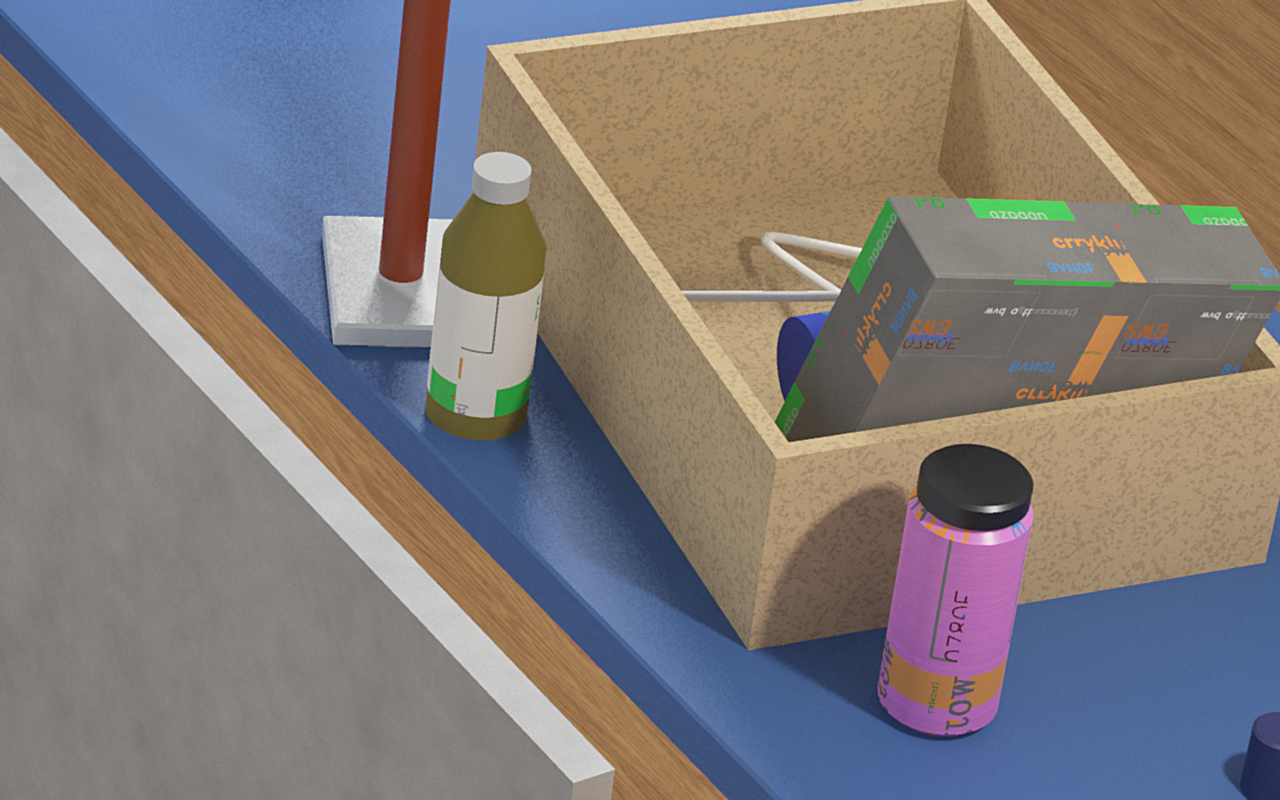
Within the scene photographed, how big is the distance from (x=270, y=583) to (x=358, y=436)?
6.847 ft

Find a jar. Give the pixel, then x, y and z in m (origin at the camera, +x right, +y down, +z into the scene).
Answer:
[956, 590], at (0.155, 0.093, 2.578)

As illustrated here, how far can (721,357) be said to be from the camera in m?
2.679

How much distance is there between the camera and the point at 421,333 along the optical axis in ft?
9.391

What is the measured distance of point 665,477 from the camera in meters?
2.750

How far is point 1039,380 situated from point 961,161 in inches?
15.22

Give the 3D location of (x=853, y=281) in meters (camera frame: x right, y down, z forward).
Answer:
(0.107, -0.060, 2.651)

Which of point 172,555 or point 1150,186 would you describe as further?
point 1150,186

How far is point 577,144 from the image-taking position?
2955mm

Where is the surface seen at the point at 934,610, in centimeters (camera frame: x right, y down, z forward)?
(14.5, 10.3, 258.8)

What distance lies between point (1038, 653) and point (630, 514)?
0.229 metres

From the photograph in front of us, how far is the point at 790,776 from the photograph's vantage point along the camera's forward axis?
2.598m

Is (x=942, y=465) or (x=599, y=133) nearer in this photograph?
(x=942, y=465)

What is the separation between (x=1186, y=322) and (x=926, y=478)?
0.197 meters

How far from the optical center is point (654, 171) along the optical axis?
2.988 meters

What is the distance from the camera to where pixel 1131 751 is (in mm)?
2644

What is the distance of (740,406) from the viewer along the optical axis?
264.5 centimetres

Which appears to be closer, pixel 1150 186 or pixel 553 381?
pixel 553 381
